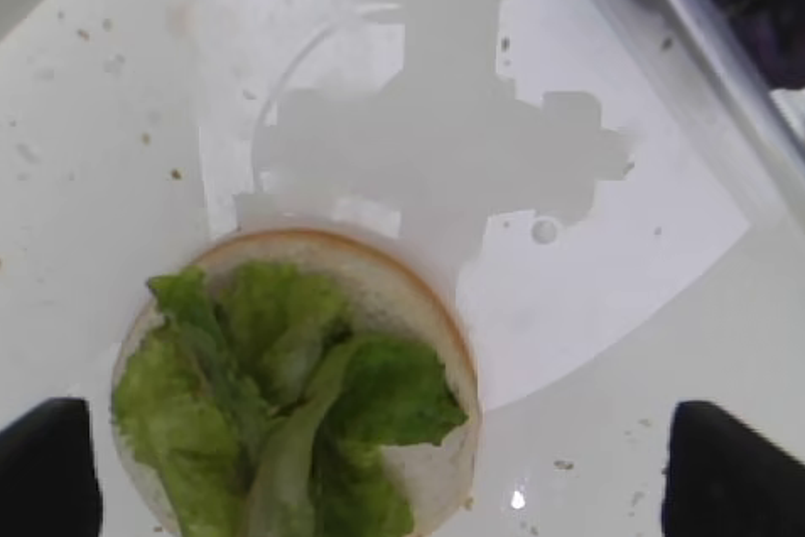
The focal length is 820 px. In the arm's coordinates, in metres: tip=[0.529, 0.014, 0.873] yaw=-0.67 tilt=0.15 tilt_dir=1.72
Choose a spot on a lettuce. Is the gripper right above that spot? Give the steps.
Lettuce: pixel (286, 423)
Spot straight below the gripper: (415, 280)
Error right in the image: about -0.024 m
Error up in the image: about -0.021 m
Image right, in the arm's axes = (cos(yaw), sin(yaw)) = (cos(-0.67), sin(-0.67)) = (0.784, -0.621)
Image up, in the arm's axes = (-sin(yaw), cos(yaw)) = (0.621, 0.784)
Move = error right * image right + error up * image up = -0.024 * (0.784, -0.621) + (-0.021) * (0.621, 0.784) = (-0.032, -0.002) m
Goal = tip + move = (0.529, 0.014) + (-0.032, -0.002) = (0.497, 0.012) m
Distance to move = sqrt((-0.032)^2 + (-0.002)^2) = 0.032 m
Lined up (within 0.02 m)? 0.032 >= 0.02, so no
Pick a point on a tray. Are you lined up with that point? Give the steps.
Tray: pixel (43, 195)
Spot straight below the gripper: (415, 280)
Error right in the image: about -0.094 m
Error up in the image: about 0.016 m
Image right, in the arm's axes = (cos(yaw), sin(yaw)) = (cos(-0.67), sin(-0.67)) = (0.784, -0.621)
Image up, in the arm's axes = (-sin(yaw), cos(yaw)) = (0.621, 0.784)
Move = error right * image right + error up * image up = -0.094 * (0.784, -0.621) + 0.016 * (0.621, 0.784) = (-0.064, 0.071) m
Goal = tip + move = (0.529, 0.014) + (-0.064, 0.071) = (0.465, 0.085) m
Distance to move = sqrt((-0.064)^2 + 0.071^2) = 0.096 m
Lined up (within 0.02 m)? 0.096 >= 0.02, so no
